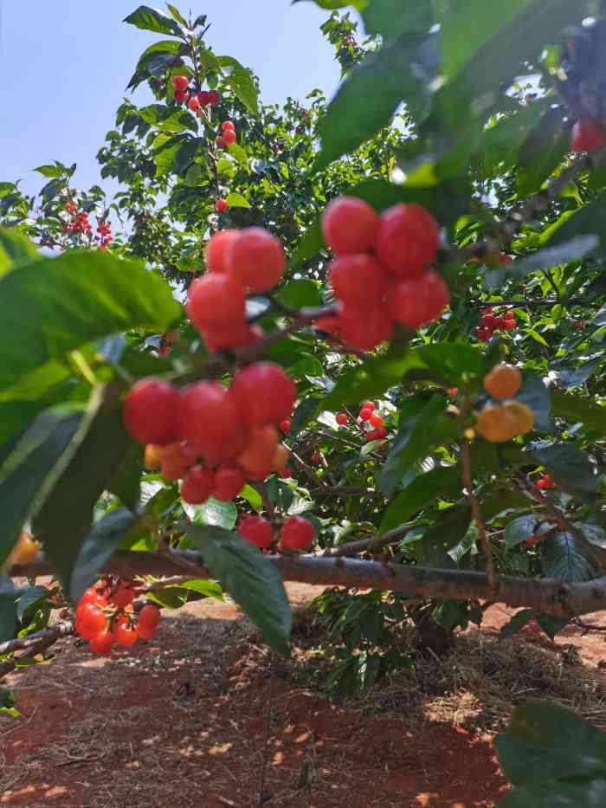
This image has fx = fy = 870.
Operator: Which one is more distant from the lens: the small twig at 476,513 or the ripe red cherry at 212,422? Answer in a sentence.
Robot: Between the ripe red cherry at 212,422 and the small twig at 476,513, the one that lies farther from the camera is the small twig.
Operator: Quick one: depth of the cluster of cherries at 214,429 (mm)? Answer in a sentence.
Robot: The cluster of cherries at 214,429 lies at roughly 215 millimetres from the camera.
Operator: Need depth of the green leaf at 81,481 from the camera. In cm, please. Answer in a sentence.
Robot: Measured from the camera, the green leaf at 81,481 is 22.6 centimetres away.
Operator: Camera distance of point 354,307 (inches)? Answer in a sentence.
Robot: Seen from the camera, point 354,307 lies at a depth of 8.8 inches.
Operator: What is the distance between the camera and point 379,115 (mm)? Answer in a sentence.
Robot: In this image, the depth of point 379,115 is roughly 289 millimetres.
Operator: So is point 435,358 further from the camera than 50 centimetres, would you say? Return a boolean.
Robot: False
